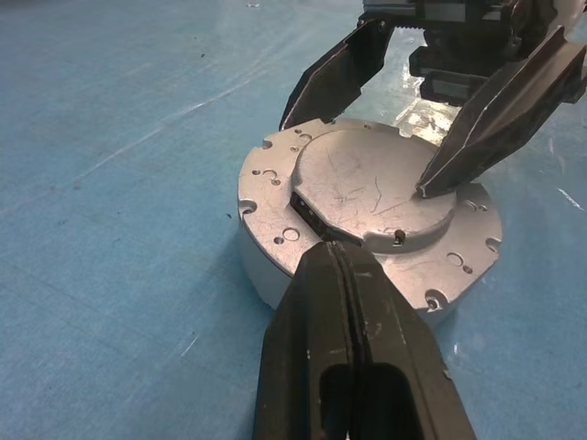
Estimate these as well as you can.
Q: Along the viewing direction, how far away is pixel <456, 296>?
A: 4 in
Q: Distance from pixel <97, 190> to the motor housing at <260, 266>?
A: 4 in
Q: From this vantage point, how far off is pixel <163, 328>?
A: 5 in
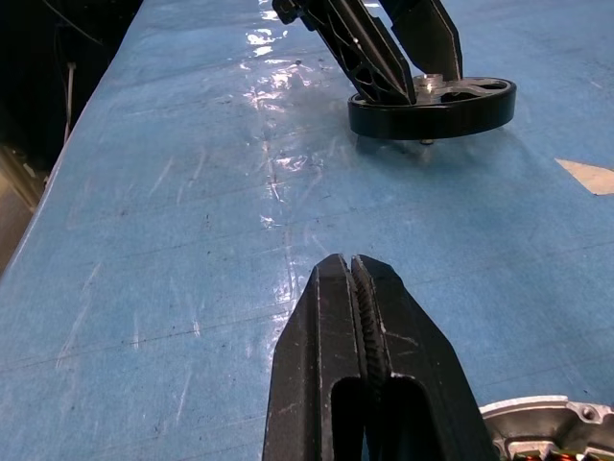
Q: Along the viewing direction, how far away is the motor housing at <542, 419>?
A: 4 in
Q: Distance from the rotor at <434, 105> to the motor housing at <542, 419>?
A: 5 in
Q: From this vantage point, how far off is the rotor at <434, 105>?
A: 7 in
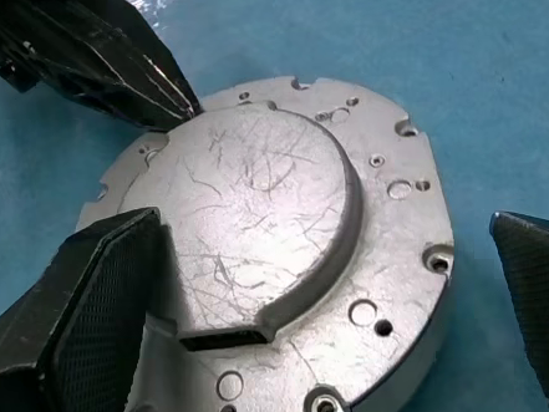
Q: Along the viewing direction, how far away is the lid at <252, 193>?
A: 4 in
Q: Distance from pixel <237, 10> to the lid at <252, 193>?
A: 6 in
Q: From this vantage point, how far off is pixel <230, 127>?
A: 5 in
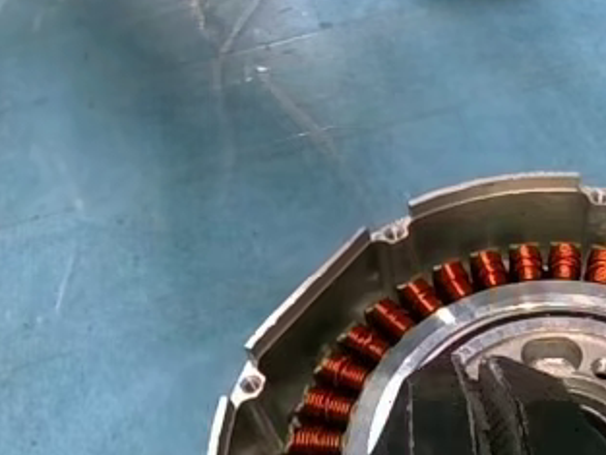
Q: Along the viewing direction, how far away is pixel <550, 204>?
A: 5 in
Q: Distance from pixel <37, 293> to pixel <514, 357>?
A: 4 in
Q: From this vantage point, how far off is pixel <37, 293>?
A: 7 in
